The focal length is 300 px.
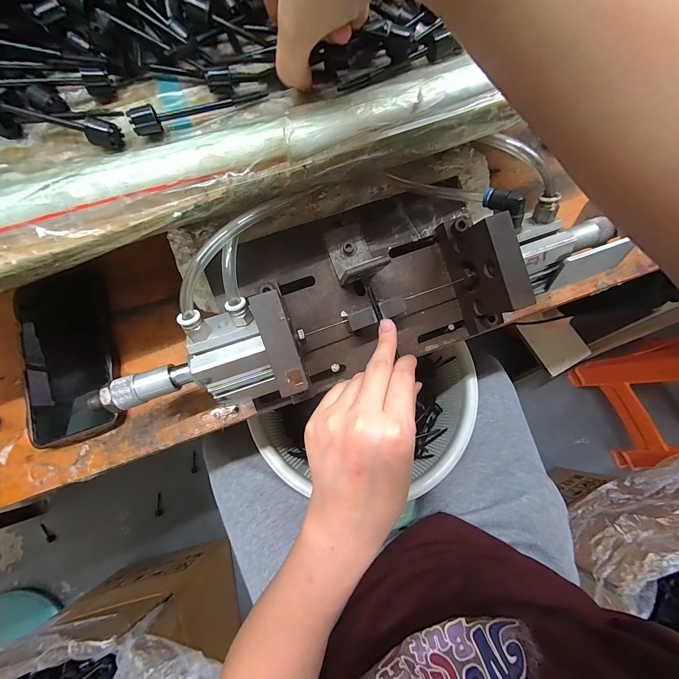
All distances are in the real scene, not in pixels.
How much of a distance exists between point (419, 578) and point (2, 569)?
1264mm

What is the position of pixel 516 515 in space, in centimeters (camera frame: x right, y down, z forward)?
(21.1, 21.0, 35.5)

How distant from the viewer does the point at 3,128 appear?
18.5 centimetres

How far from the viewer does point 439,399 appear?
538 mm

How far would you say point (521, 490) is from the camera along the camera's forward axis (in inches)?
14.68

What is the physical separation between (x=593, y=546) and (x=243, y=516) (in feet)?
1.99

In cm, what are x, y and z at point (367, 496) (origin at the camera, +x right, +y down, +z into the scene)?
(1.6, 9.0, 17.2)

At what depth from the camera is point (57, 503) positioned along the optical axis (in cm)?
89.5

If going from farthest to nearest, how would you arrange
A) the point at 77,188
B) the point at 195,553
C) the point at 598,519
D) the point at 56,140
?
the point at 195,553 > the point at 598,519 > the point at 56,140 > the point at 77,188

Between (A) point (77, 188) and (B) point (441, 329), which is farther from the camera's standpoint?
(B) point (441, 329)

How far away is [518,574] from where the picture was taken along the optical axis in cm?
30.4

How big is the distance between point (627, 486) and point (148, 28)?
37.83 inches

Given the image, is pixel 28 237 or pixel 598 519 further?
pixel 598 519

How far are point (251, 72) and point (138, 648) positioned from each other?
74.0 centimetres

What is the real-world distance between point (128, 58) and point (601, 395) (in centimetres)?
128.4

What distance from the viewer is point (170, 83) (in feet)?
0.68

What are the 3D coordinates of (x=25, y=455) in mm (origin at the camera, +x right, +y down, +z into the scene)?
(-288, 106, 273)

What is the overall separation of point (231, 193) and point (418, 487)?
16.86 inches

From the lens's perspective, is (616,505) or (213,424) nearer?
(213,424)

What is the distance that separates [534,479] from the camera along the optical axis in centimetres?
38.7

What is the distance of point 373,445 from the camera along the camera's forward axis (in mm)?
165

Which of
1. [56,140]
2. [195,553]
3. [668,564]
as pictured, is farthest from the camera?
[195,553]

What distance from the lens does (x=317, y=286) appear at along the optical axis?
0.883 feet
